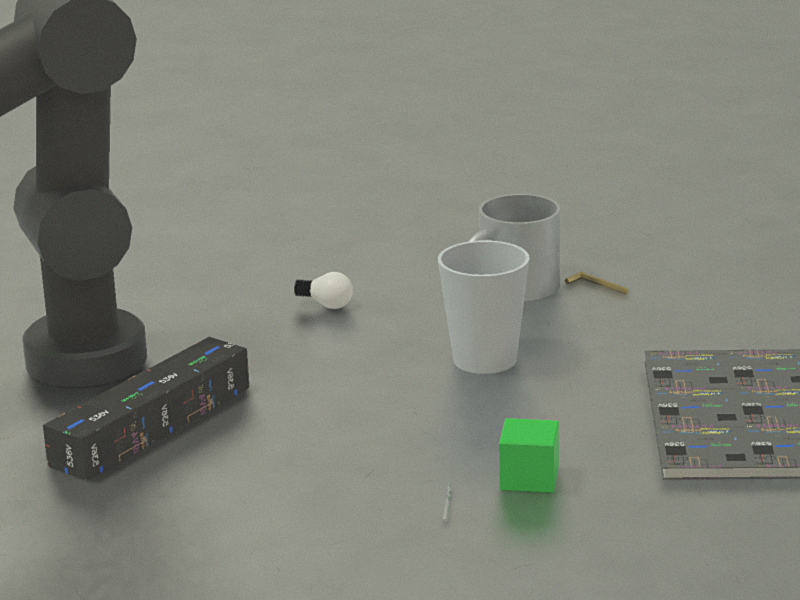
Q1. Please estimate how far the box seen at (145,408) lies from the cube seen at (529,455). In m, please.
A1. approximately 0.33 m

Q2. Estimate the camera's range to the box seen at (145,408). In m, please.
A2. approximately 1.74 m

Q3. Seen from the camera, which is farther off, the cube seen at (529,455) or pixel (130,323)?
A3. pixel (130,323)

Q4. How far would I have to move to get from the hex key seen at (596,281) to the bulb seen at (326,289) in a straight line, in m?
A4. approximately 0.27 m

Q5. How much is the distance from pixel (190,533) to pixel (171,275), in m?
A5. approximately 0.52 m

